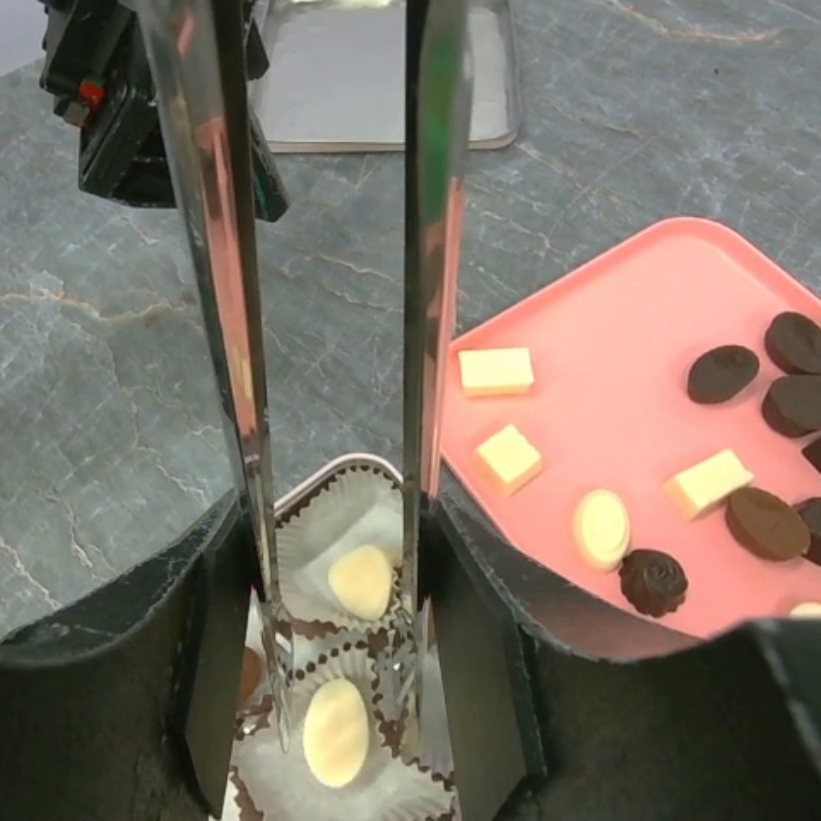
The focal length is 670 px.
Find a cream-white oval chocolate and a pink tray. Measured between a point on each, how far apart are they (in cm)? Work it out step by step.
Cream-white oval chocolate: pixel (337, 732), depth ≈ 25.4 cm
Pink tray: pixel (609, 341), depth ≈ 36.2 cm
Gap in the image plane ≈ 21.7 cm
Depth gap = 36.2 − 25.4 = 10.8 cm
Distance = √(gap in the image plane² + depth gap²) = √(21.7² + 10.8²) = 24.2 cm
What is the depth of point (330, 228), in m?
0.417
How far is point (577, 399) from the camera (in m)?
0.348
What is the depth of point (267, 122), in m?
0.463
